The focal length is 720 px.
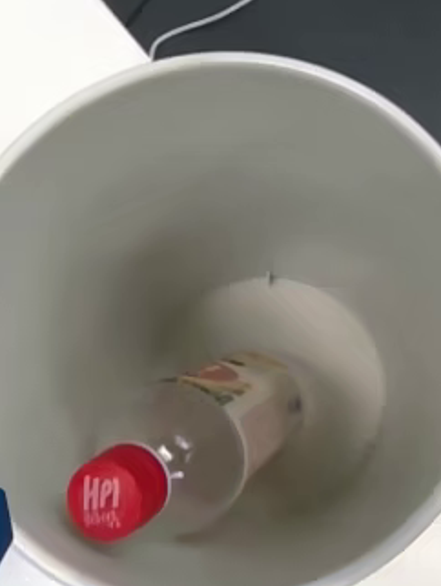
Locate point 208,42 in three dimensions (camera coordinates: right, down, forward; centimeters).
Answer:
(-2.2, -49.5, 142.1)

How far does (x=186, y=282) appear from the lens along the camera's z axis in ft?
1.523

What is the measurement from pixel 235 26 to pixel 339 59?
0.724 feet

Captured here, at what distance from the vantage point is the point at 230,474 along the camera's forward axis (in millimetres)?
308

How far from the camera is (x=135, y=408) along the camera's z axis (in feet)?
1.011

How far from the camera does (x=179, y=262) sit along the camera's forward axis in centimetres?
43.5

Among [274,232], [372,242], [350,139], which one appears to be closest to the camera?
[350,139]

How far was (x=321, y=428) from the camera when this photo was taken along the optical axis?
46.3 centimetres

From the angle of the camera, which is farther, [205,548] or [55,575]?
[205,548]

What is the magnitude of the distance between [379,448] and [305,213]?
5.99 inches

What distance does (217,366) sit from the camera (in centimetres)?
39.6

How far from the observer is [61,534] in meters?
0.266

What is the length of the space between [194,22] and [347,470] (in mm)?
1198

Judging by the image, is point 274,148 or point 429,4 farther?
point 429,4

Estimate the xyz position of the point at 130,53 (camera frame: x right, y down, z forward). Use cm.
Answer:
(-6.9, -18.6, 56.3)

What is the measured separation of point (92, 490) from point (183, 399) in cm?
6.6

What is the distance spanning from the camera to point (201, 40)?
4.678 feet

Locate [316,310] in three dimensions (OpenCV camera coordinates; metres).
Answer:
(0.065, 0.012, 0.484)

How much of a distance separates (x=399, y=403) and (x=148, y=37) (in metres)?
1.210

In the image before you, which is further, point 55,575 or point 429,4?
point 429,4

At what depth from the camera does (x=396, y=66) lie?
1342 mm

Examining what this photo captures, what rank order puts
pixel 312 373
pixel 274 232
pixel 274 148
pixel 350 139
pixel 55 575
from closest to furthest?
pixel 55 575 → pixel 350 139 → pixel 274 148 → pixel 274 232 → pixel 312 373

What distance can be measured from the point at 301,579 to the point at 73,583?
75 mm
